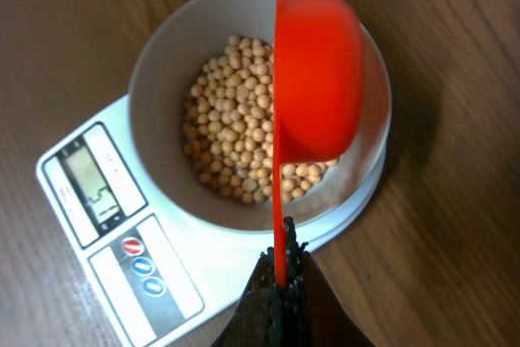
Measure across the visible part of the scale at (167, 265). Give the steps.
Real size ≈ 15.1 cm
Opposite edges: (88, 119), (213, 314)
Size in the image = √((213 − 88)² + (314 − 119)²) = 232 px
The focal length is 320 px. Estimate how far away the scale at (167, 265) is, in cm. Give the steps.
Distance from the camera = focal length × real size ÷ size in the image = 320 × 15.1 ÷ 232 = 20.8 cm
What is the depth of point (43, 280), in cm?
22.3
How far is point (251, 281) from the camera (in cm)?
8.1
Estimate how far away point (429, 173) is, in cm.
21.8
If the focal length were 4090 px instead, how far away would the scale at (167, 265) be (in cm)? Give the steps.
Distance from the camera = focal length × real size ÷ size in the image = 4090 × 15.1 ÷ 232 = 266.2 cm
